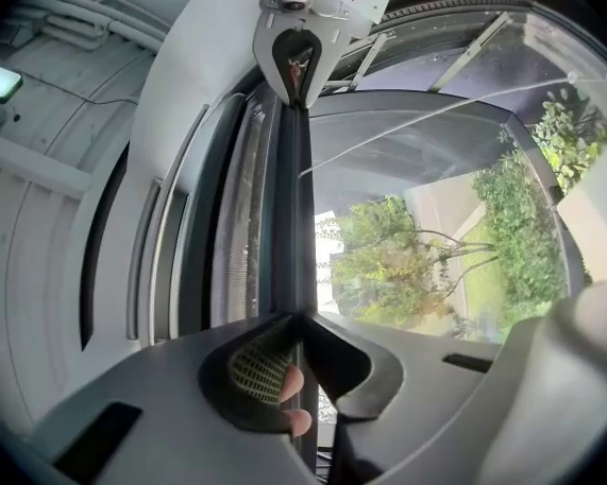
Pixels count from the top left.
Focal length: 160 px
| deeper of the spot at pixel column 299, row 196 and the spot at pixel column 343, row 136 | spot at pixel column 343, row 136 |
| deeper of the spot at pixel column 428, row 106 and the spot at pixel column 296, row 179 | spot at pixel column 428, row 106 |
| deeper of the spot at pixel column 271, row 200 and the spot at pixel column 343, row 89 | spot at pixel column 343, row 89 |
